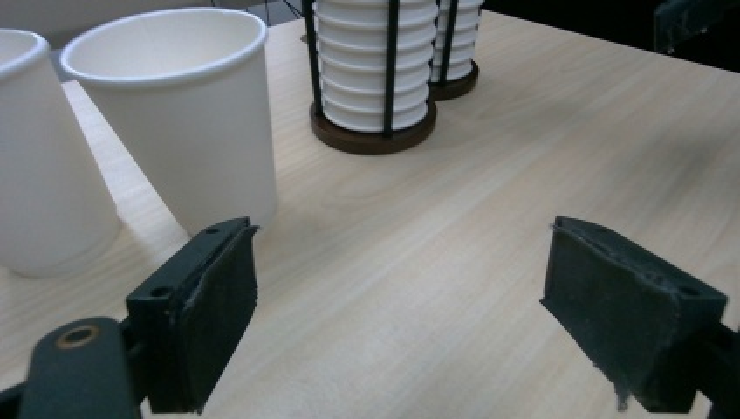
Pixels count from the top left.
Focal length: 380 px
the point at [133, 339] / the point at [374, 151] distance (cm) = 23.4
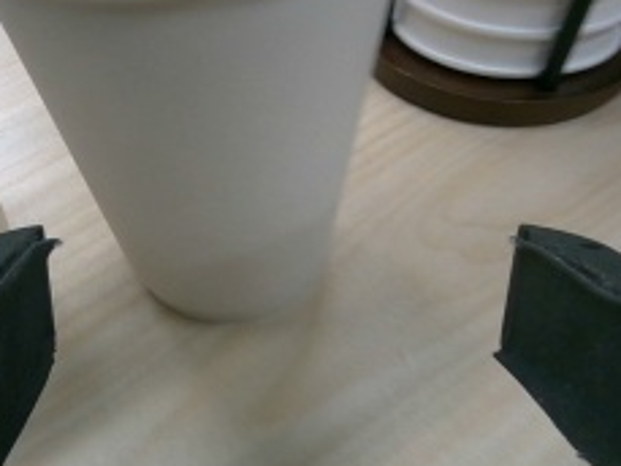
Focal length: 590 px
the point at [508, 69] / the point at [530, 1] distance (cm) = 2.4
